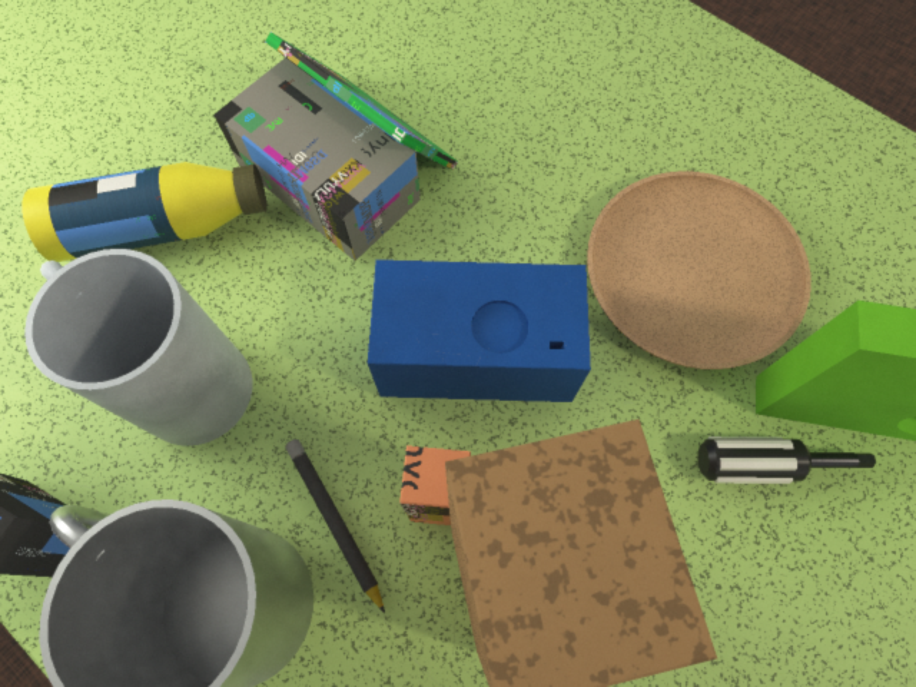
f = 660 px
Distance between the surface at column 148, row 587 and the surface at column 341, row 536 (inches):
4 inches
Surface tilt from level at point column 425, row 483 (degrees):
0°
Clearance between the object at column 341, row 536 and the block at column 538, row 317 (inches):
2 inches
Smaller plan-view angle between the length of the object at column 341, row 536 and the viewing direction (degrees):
32°
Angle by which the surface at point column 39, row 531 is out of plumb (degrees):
0°
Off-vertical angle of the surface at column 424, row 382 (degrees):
0°
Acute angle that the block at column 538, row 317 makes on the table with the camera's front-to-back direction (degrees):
88°
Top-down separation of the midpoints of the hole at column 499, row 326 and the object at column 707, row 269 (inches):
6 inches
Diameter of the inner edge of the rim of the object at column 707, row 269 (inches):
5 inches
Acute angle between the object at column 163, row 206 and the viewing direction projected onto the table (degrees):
78°
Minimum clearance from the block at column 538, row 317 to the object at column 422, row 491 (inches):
2 inches
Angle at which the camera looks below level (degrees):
69°
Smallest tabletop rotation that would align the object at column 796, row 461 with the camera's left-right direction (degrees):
0°
